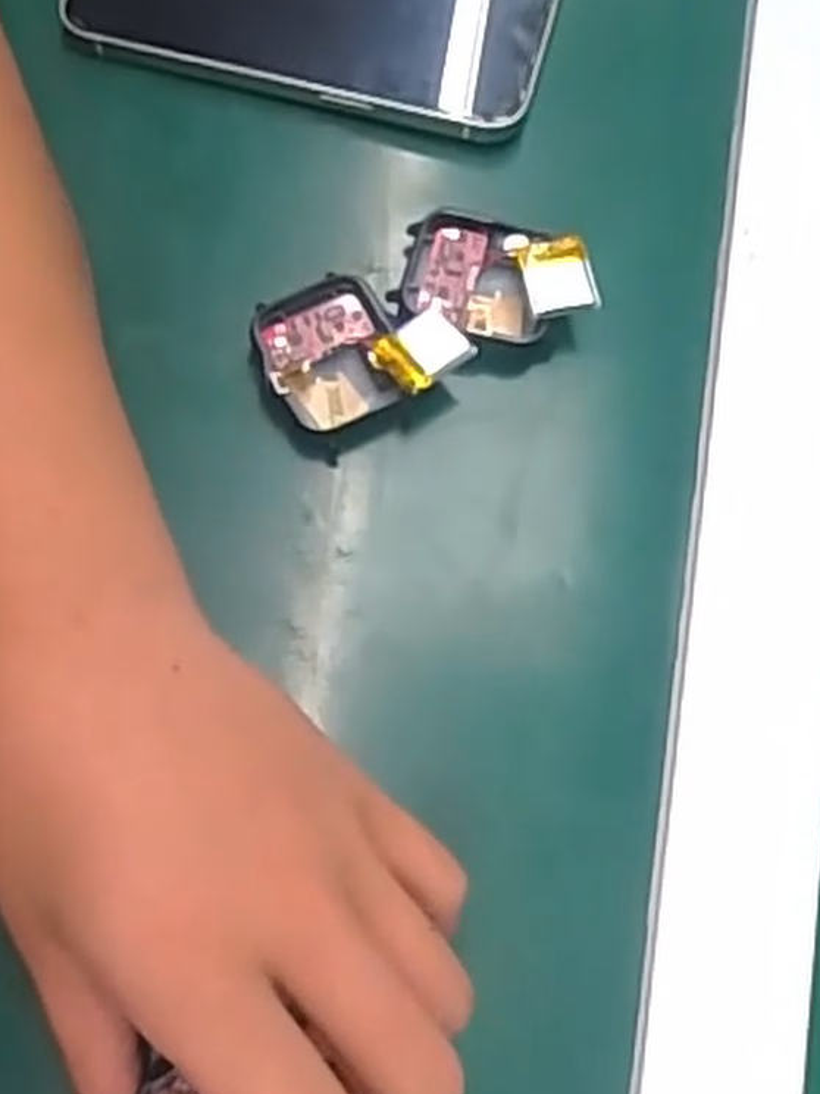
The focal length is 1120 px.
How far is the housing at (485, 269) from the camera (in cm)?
31.2
